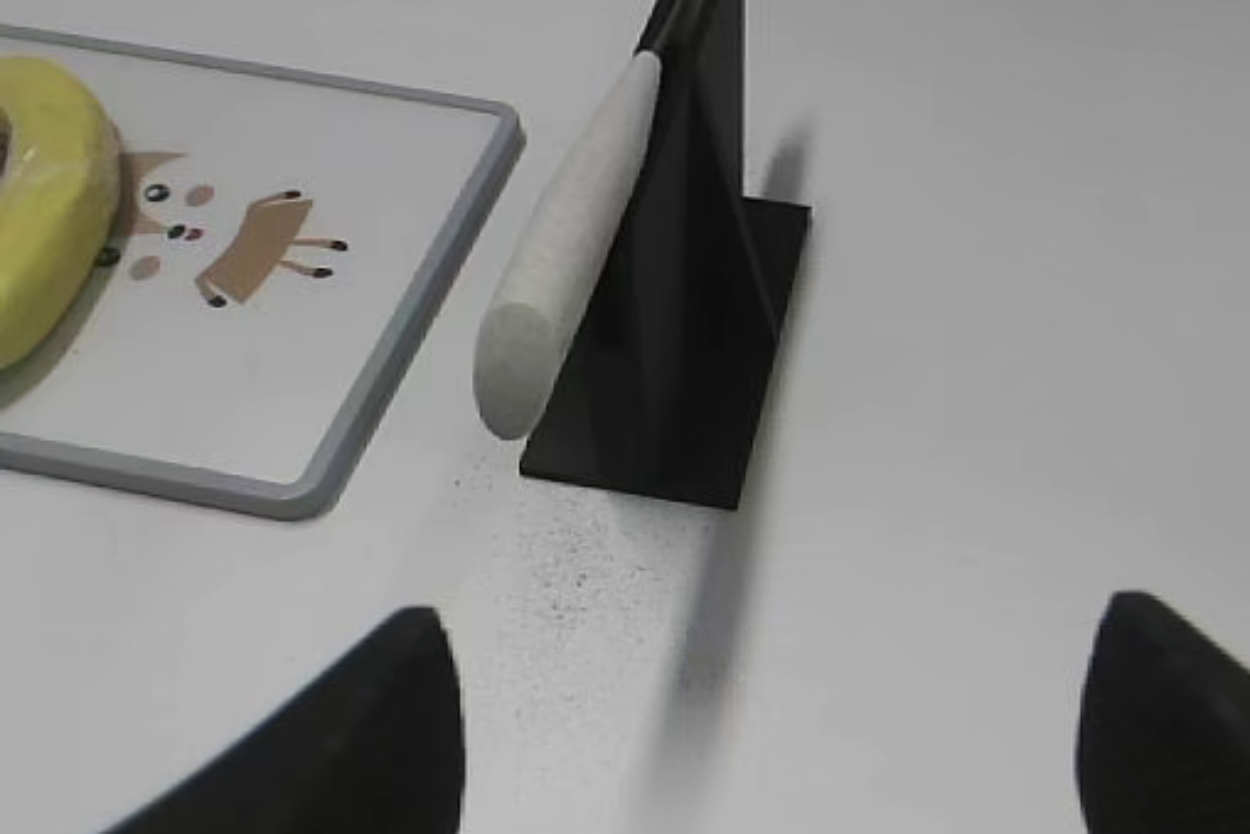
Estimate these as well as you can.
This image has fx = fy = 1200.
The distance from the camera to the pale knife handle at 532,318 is 0.268 m.
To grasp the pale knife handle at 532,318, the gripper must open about 0.021 m.
